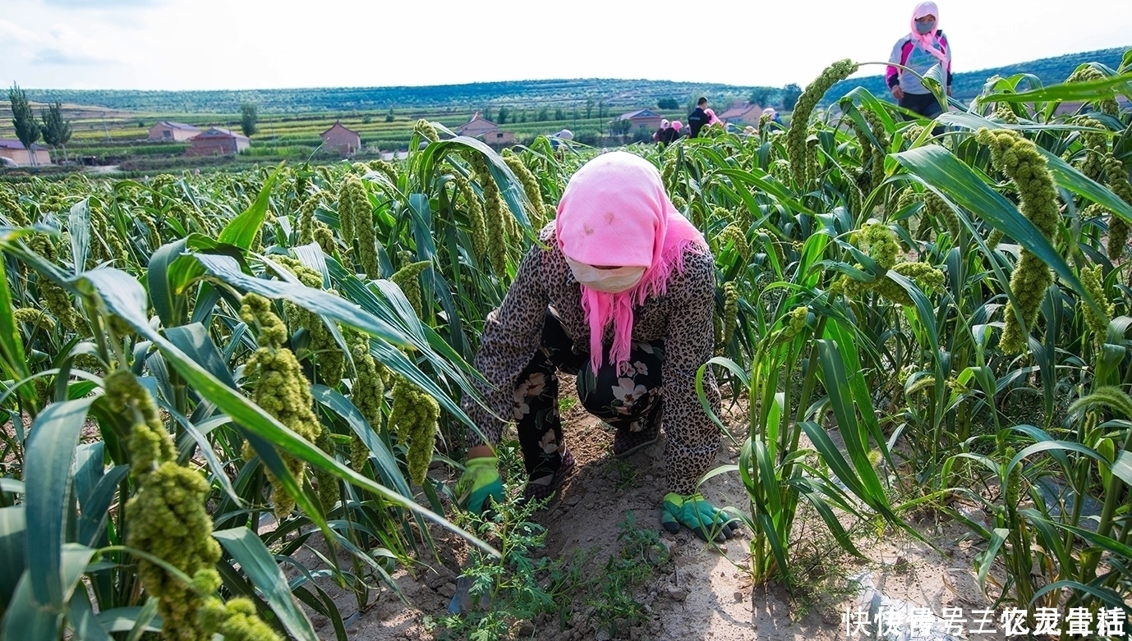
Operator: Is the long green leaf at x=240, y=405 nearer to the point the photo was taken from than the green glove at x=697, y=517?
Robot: yes
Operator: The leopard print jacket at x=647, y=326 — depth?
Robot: ~6.3 feet
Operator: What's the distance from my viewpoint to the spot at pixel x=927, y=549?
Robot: ~5.6 feet
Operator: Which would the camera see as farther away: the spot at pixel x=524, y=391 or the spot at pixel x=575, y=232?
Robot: the spot at pixel x=524, y=391
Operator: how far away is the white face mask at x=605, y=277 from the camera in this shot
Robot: ~5.6 feet
